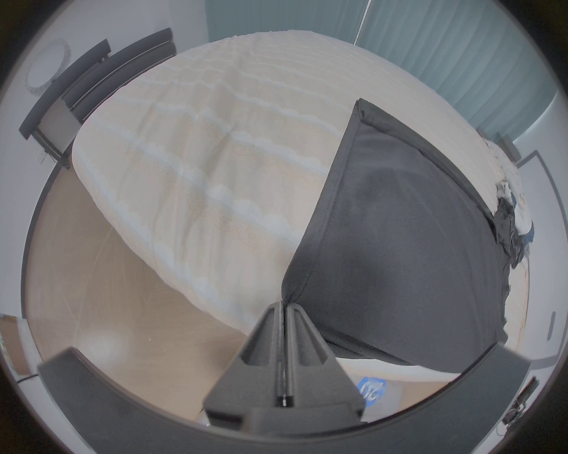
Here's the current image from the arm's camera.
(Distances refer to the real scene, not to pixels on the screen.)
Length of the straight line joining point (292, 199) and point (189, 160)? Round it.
11 centimeters
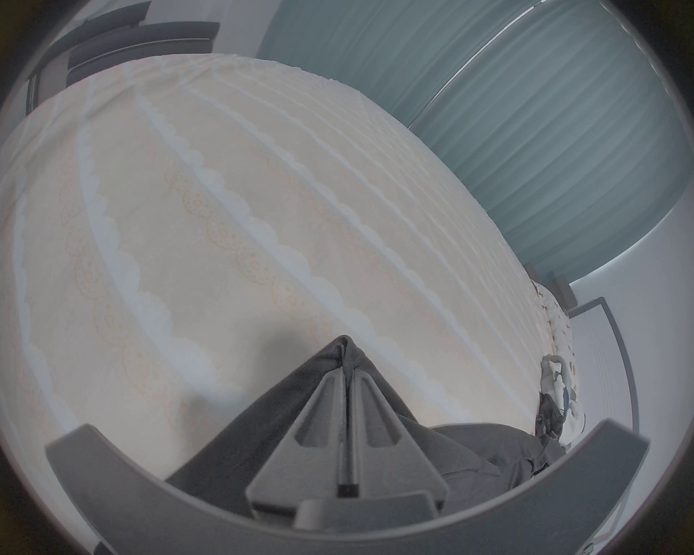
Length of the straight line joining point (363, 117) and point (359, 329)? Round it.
54 centimeters
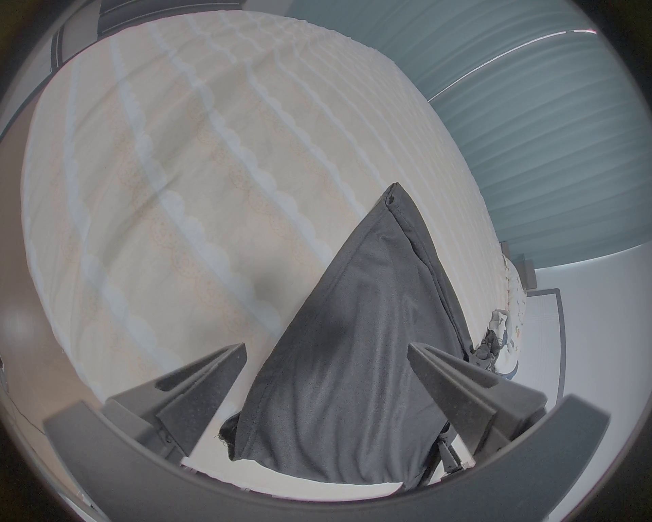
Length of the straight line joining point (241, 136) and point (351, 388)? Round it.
27 centimeters
